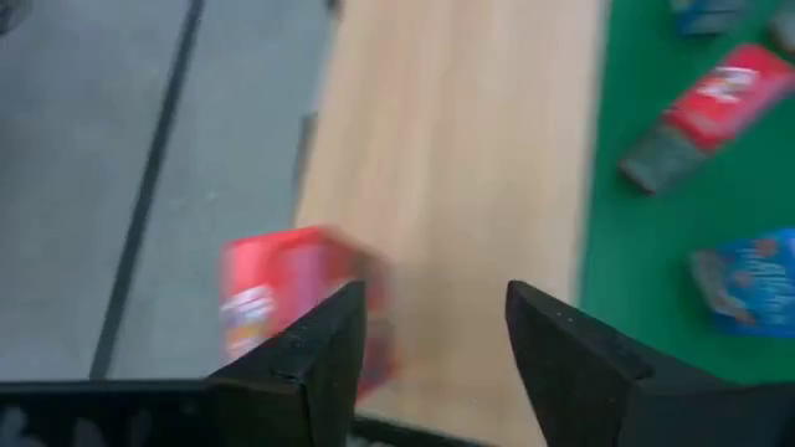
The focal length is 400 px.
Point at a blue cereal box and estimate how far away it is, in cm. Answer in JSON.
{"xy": [743, 272], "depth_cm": 29.3}
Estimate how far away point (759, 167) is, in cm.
37.0
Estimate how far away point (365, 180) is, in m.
0.285
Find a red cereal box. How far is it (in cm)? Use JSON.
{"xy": [743, 86], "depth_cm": 26.7}
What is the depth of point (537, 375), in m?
0.087
